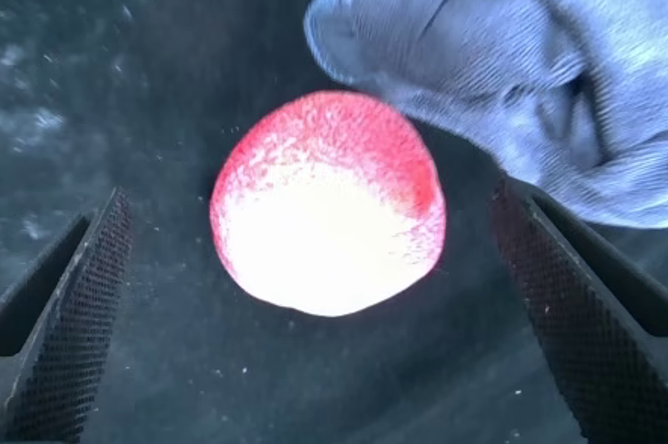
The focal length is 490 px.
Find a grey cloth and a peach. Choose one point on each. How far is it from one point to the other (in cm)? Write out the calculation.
Grey cloth: pixel (567, 67), depth ~ 13.0 cm
Peach: pixel (328, 204), depth ~ 12.2 cm
Difference across the image ~ 7.5 cm
Depth difference = 13.0 - 12.2 = 0.8 cm
Total distance = sqrt(difference across the image**2 + depth difference**2) = sqrt(7.5**2 + 0.8**2) = 7.5 cm
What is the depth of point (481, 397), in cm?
22.7
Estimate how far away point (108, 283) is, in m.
0.10
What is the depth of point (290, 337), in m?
0.20
